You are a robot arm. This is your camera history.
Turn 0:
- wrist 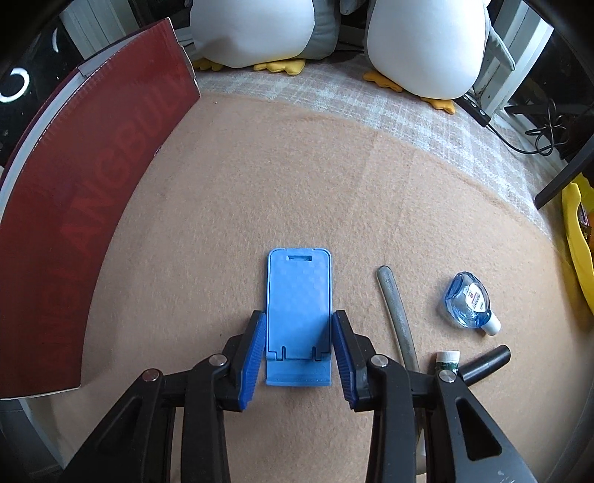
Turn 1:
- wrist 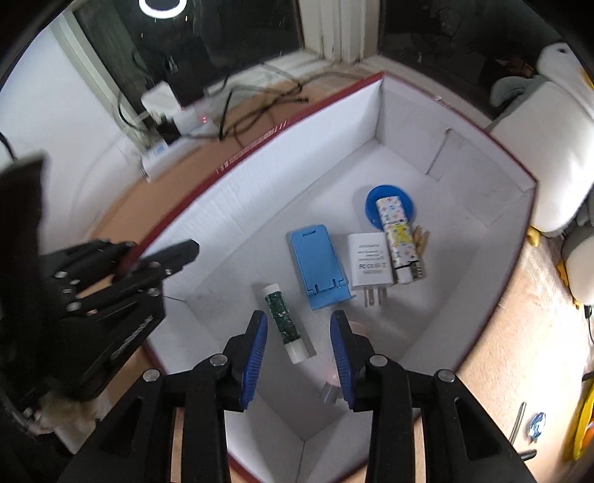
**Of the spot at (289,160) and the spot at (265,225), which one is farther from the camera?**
Comparing the spot at (289,160) and the spot at (265,225), the more distant object is the spot at (265,225).

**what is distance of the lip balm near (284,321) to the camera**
The lip balm near (284,321) is at a depth of 7.5 inches.

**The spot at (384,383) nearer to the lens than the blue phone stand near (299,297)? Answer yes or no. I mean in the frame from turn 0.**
Yes

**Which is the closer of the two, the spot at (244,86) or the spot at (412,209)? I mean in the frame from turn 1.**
Looking at the spot at (244,86) and the spot at (412,209), what sits nearer the lens is the spot at (412,209).

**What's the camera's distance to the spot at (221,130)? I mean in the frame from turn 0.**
The z-distance from the camera to the spot at (221,130) is 6.4 inches.

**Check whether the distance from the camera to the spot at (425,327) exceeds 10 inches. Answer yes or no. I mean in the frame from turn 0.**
No

